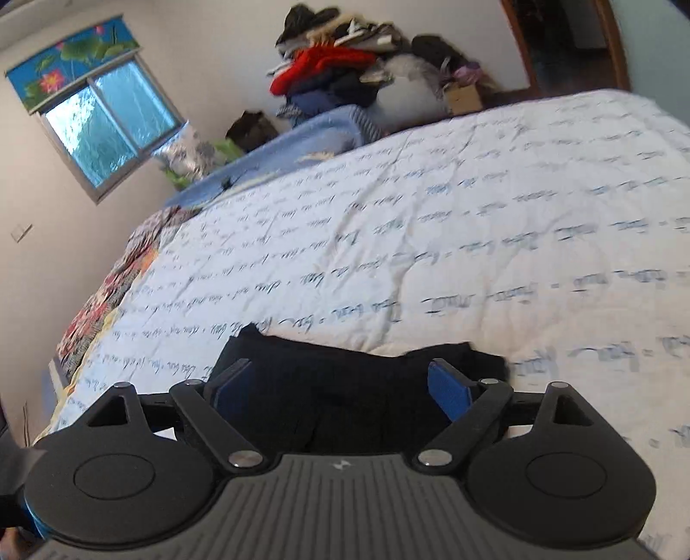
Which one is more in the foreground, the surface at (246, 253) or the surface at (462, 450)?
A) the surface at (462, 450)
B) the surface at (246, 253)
A) the surface at (462, 450)
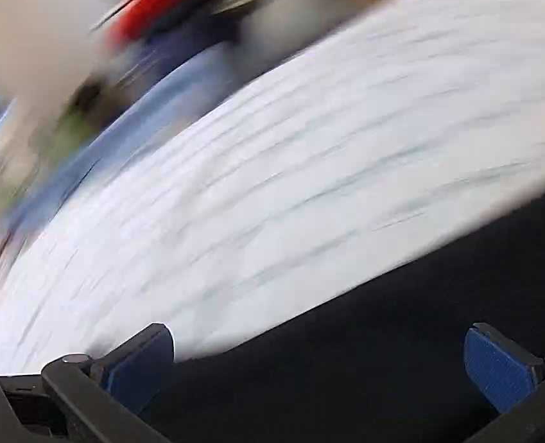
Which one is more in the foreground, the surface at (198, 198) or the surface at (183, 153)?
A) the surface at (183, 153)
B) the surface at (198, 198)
B) the surface at (198, 198)
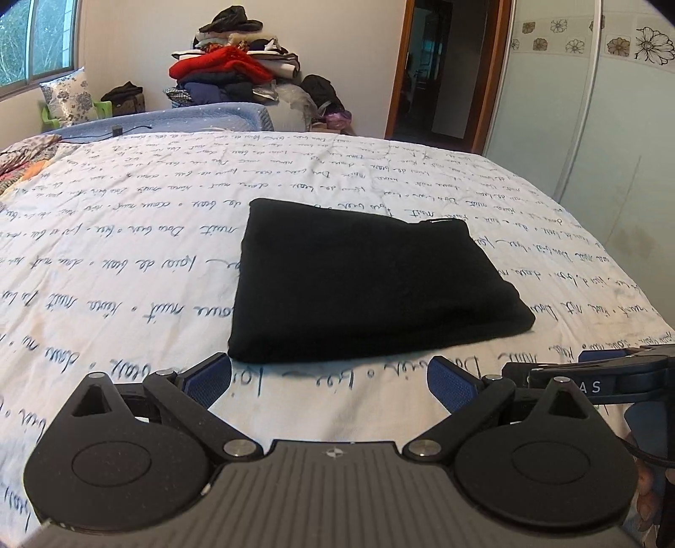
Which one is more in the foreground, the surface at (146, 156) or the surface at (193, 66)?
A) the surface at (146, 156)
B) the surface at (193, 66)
A) the surface at (146, 156)
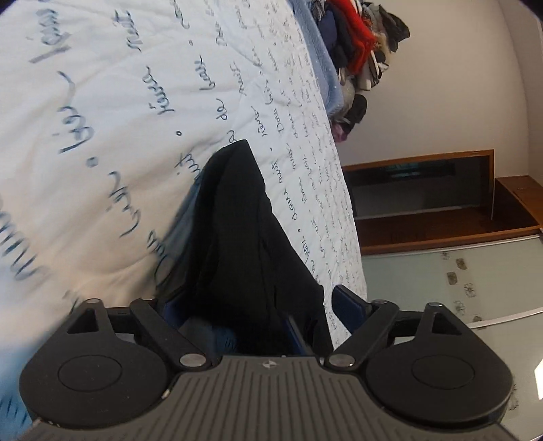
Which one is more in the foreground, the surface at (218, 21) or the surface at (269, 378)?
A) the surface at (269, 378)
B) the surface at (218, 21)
A) the surface at (269, 378)
